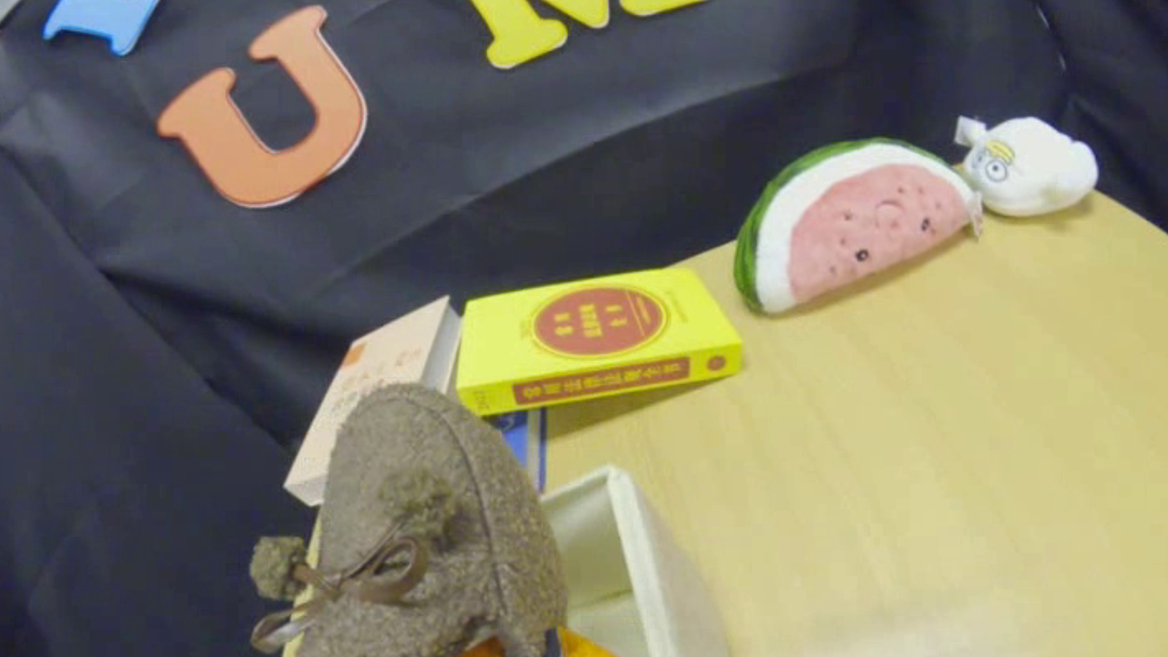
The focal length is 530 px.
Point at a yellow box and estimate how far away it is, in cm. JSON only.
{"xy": [625, 331], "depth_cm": 49.9}
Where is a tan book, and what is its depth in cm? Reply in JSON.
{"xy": [405, 353], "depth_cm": 58.9}
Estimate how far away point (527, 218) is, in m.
0.73
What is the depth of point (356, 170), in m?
0.67
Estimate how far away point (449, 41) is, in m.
0.55
